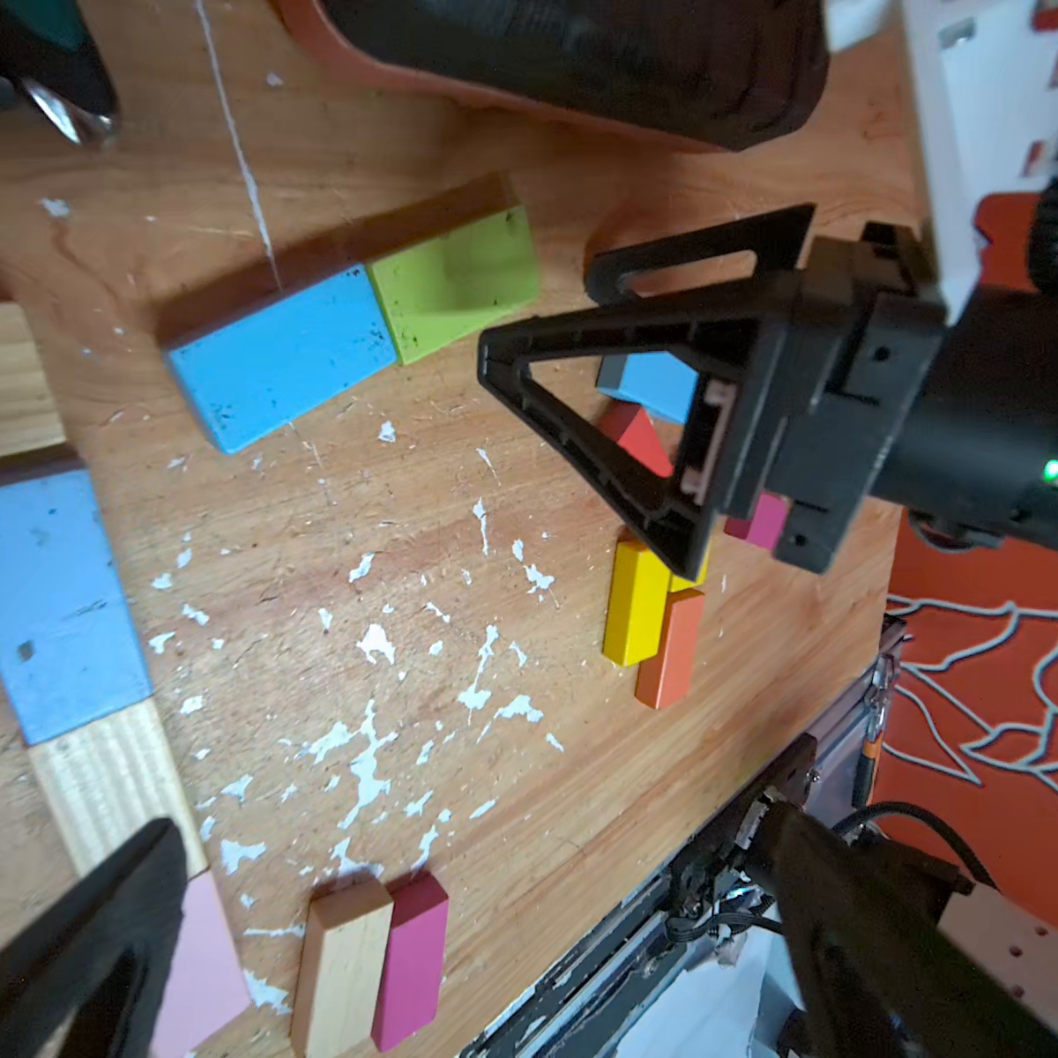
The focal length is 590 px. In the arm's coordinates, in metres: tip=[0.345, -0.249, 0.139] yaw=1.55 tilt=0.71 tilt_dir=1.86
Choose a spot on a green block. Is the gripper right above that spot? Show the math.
Green block: at (467, 277)
Going straight down, the gripper lands at: (240, 604)
Gap right in the image ≈ 0.076 m
Gap up in the image ≈ 0.092 m
Image right, in the arm's axes = (cos(yaw), sin(yaw)) = (cos(1.55), sin(1.55)) = (0.021, 1.000)
Image up, in the arm's axes = (-sin(yaw), cos(yaw)) = (-1.000, 0.021)
Move = gap right × image right + gap up × image up = 0.076 × (0.021, 1.000) + 0.092 × (-1.000, 0.021) = (-0.090, 0.078) m
Target = tip + move = (0.345, -0.249) + (-0.090, 0.078) = (0.255, -0.171) m
Length of the move = √((-0.090)² + 0.078²) = 0.119 m
Lined up (within 0.02 m)? 0.119 ≥ 0.02, so no
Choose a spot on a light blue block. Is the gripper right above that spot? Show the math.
Light blue block: at (650, 380)
Going straight down, the gripper lands at: (240, 604)
Gap right in the image ≈ 0.174 m
Gap up in the image ≈ 0.057 m
Image right, in the arm's axes = (cos(yaw), sin(yaw)) = (cos(1.55), sin(1.55)) = (0.021, 1.000)
Image up, in the arm's axes = (-sin(yaw), cos(yaw)) = (-1.000, 0.021)
Move = gap right × image right + gap up × image up = 0.174 × (0.021, 1.000) + 0.057 × (-1.000, 0.021) = (-0.053, 0.175) m
Target = tip + move = (0.345, -0.249) + (-0.053, 0.175) = (0.292, -0.074) m
Length of the move = √((-0.053)² + 0.175²) = 0.183 m
Lined up (within 0.02 m)? 0.183 ≥ 0.02, so no
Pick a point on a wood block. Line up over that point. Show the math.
Wood block: at (344, 949)
Going straight down, the gripper lands at: (240, 604)
Gap right in the image ≈ 0.020 m
Gap up in the image ≈ -0.133 m
Image right, in the arm's axes = (cos(yaw), sin(yaw)) = (cos(1.55), sin(1.55)) = (0.021, 1.000)
Image up, in the arm's axes = (-sin(yaw), cos(yaw)) = (-1.000, 0.021)
Move = gap right × image right + gap up × image up = 0.020 × (0.021, 1.000) + (-0.133) × (-1.000, 0.021) = (0.133, 0.017) m
Target = tip + move = (0.345, -0.249) + (0.133, 0.017) = (0.478, -0.232) m
Length of the move = √(0.133² + 0.017²) = 0.134 m
Already lined up (within 0.02 m)? 0.134 ≥ 0.02, so no
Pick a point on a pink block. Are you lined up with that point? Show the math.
Pink block: at (409, 997)
Going straight down, the gripper lands at: (240, 604)
Gap right in the image ≈ 0.047 m
Gap up in the image ≈ -0.178 m
Image right, in the arm's axes = (cos(yaw), sin(yaw)) = (cos(1.55), sin(1.55)) = (0.021, 1.000)
Image up, in the arm's axes = (-sin(yaw), cos(yaw)) = (-1.000, 0.021)
Move = gap right × image right + gap up × image up = 0.047 × (0.021, 1.000) + (-0.178) × (-1.000, 0.021) = (0.179, 0.043) m
Target = tip + move = (0.345, -0.249) + (0.179, 0.043) = (0.524, -0.206) m
Length of the move = √(0.179² + 0.043²) = 0.184 m
Lined up (within 0.02 m)? 0.184 ≥ 0.02, so no
